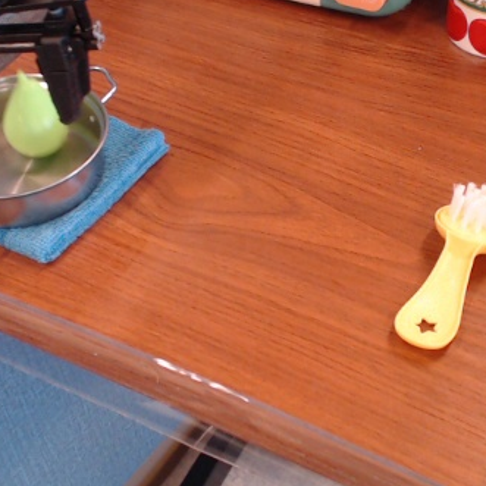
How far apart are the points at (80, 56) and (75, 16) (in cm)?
2.2
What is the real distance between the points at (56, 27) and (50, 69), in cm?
2.0
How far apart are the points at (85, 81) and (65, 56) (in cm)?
3.9
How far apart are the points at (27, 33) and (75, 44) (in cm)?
2.3
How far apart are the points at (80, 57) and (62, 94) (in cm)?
1.9
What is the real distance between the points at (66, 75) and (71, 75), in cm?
0.2
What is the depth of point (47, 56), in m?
0.405
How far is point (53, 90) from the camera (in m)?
0.420
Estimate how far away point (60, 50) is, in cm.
40.2
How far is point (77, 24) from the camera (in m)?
0.411
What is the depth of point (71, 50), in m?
0.408
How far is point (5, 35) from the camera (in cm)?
41.1
